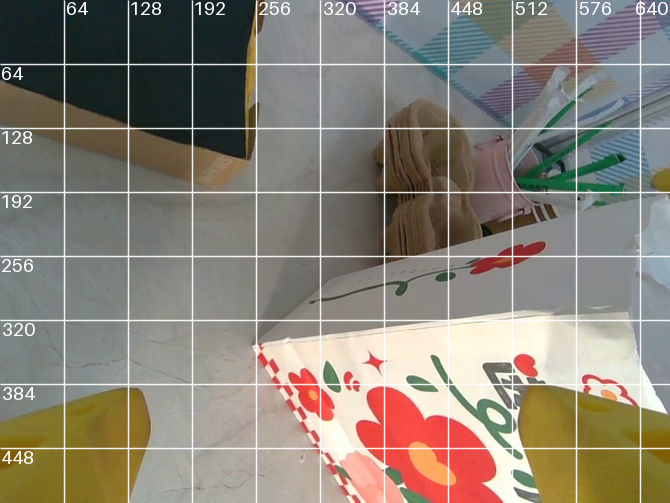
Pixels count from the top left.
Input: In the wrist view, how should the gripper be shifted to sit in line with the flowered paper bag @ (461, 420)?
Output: 7 cm right; 10 cm down.
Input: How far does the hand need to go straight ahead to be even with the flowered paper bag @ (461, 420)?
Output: About 8 cm.
